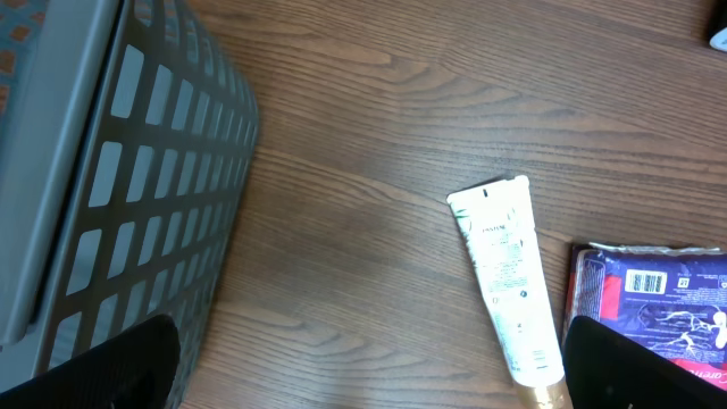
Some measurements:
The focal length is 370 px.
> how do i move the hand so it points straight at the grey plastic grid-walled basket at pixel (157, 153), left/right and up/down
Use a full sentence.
For a straight-on approach to the grey plastic grid-walled basket, shift the end effector 9.8 cm left and 1.8 cm up.
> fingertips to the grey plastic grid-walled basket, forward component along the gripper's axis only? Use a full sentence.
Looking down the gripper's axis, the fingertips are behind the grey plastic grid-walled basket by 9.6 cm.
